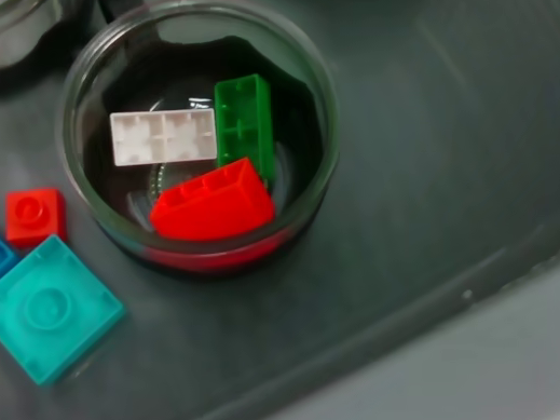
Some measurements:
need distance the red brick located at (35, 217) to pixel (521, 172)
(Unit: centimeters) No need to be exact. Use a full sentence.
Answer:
A string stretched from the red brick located at (35, 217) to pixel (521, 172) would measure 16 centimeters.
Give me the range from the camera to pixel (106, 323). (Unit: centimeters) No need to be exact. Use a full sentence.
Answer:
The estimated depth of pixel (106, 323) from the camera is 19 centimeters.
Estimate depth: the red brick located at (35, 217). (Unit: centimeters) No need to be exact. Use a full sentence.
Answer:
From where the picture was taken, the red brick located at (35, 217) is about 20 centimeters away.
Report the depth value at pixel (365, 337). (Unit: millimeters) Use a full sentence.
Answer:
From the lens, pixel (365, 337) is about 202 millimeters away.
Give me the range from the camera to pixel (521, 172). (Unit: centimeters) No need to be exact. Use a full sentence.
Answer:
Along the camera's viewing axis, pixel (521, 172) is 22 centimeters out.
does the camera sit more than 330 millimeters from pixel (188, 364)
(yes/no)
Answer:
no
